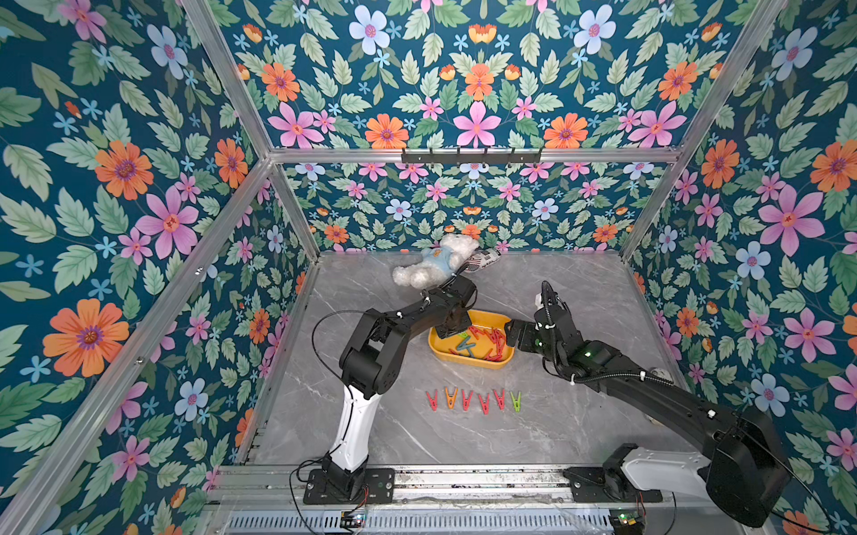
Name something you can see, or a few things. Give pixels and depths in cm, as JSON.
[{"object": "orange clothespin", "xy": [451, 399], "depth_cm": 87.3}, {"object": "black hook rail", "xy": [431, 158], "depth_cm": 93.9}, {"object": "aluminium front rail", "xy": [249, 487], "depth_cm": 76.5}]
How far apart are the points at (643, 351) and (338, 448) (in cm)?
86.7
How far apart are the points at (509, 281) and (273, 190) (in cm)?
81.1
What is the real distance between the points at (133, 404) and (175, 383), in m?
0.088
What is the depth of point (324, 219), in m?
1.144
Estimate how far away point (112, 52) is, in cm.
54.5
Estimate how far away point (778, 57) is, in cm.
69.0
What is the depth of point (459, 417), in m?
0.854
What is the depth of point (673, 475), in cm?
53.2
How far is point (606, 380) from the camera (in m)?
0.550
